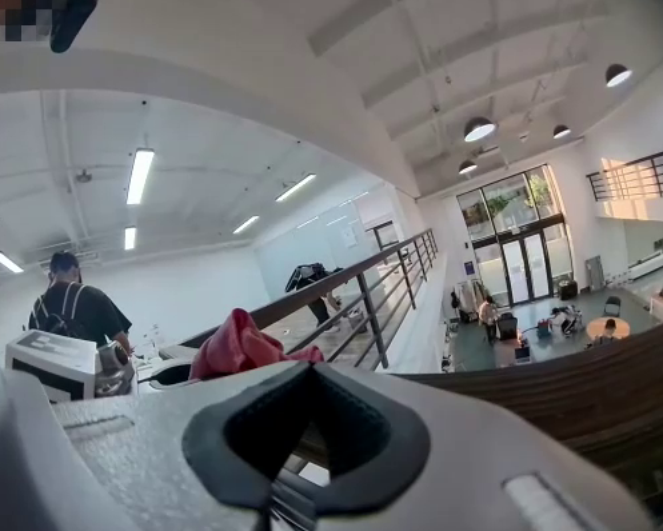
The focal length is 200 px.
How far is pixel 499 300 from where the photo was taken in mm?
5963

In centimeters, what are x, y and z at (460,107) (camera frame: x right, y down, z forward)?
(283.3, -333.3, 327.1)

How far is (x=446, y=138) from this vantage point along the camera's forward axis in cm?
479.9

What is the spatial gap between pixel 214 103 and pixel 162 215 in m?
4.857

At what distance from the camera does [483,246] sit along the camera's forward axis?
5.981 m

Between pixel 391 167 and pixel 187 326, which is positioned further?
pixel 187 326

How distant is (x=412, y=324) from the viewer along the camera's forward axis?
210.8cm

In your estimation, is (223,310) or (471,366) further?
(223,310)

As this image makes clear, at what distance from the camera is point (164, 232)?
14.662ft

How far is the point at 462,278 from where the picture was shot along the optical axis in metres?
6.330

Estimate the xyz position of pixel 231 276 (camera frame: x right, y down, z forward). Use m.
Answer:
(-3.235, 0.374, 6.043)

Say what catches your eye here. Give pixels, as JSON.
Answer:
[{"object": "black metal bars", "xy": [375, 307]}]

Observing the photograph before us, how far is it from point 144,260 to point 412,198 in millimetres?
8026

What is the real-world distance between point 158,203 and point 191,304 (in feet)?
9.604

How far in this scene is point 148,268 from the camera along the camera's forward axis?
4.139 meters

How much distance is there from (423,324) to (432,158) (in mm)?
6143

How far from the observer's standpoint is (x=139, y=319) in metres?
3.744

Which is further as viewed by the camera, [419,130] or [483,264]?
[483,264]
